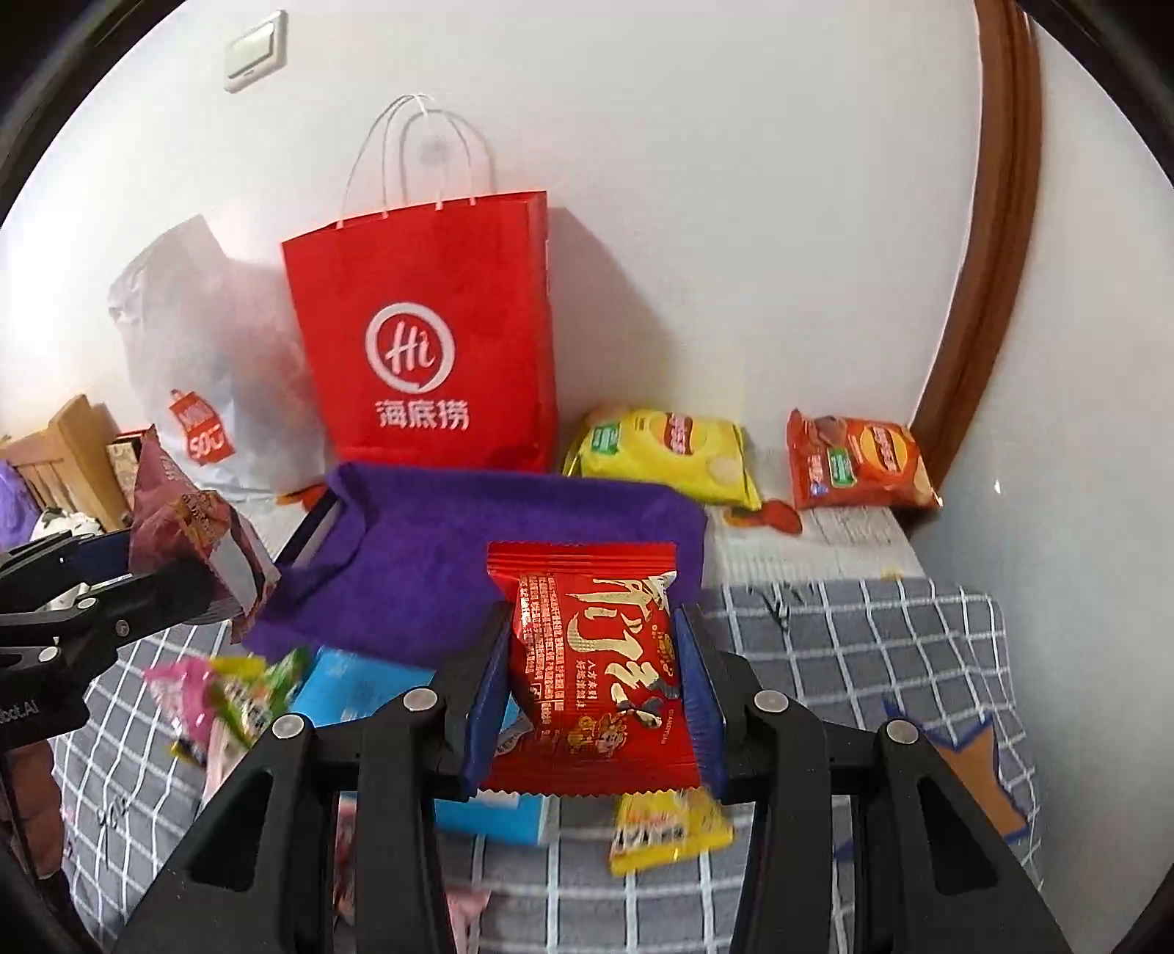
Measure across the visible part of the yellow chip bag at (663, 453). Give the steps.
Physical size: about 16.5 cm
Edges: (579, 441), (745, 466)
Size in the image = sqrt((745 - 579)^2 + (466 - 441)^2) = 168 px
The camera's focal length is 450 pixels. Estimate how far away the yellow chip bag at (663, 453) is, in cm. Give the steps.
Distance = focal length * physical size / size in the image = 450 * 16.5 / 168 = 44.2 cm
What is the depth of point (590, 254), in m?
0.385
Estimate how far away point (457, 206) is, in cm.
26.2
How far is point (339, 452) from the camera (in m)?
0.420
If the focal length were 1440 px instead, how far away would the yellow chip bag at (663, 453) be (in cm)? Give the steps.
Distance = focal length * physical size / size in the image = 1440 * 16.5 / 168 = 141.4 cm
